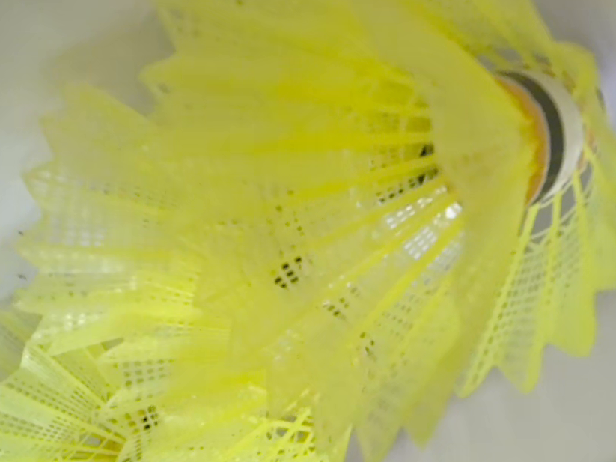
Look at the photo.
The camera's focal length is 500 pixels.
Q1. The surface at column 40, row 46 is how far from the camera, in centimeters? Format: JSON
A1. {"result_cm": 10.6}

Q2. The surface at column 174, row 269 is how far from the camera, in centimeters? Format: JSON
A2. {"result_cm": 12.1}

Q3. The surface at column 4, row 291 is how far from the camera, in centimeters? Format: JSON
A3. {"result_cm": 18.1}

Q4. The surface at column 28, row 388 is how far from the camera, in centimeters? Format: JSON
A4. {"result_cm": 15.2}

